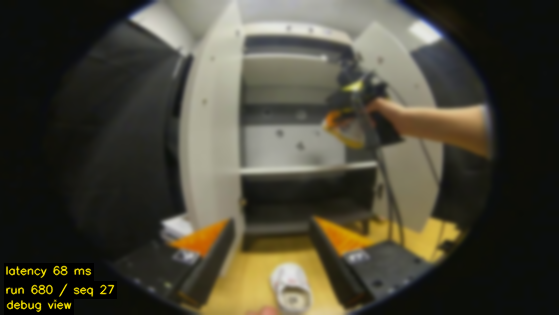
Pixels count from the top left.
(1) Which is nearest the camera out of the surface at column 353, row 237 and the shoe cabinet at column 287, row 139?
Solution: The surface at column 353, row 237
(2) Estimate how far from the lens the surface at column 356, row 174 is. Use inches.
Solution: 21.9 inches
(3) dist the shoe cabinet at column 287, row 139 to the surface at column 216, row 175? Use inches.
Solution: 19.3 inches
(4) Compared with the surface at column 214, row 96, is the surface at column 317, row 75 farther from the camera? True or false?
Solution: True
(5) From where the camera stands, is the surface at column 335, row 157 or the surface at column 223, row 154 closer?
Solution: The surface at column 223, row 154
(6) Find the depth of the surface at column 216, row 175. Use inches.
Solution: 8.6 inches
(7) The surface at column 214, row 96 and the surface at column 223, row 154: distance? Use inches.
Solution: 4.7 inches
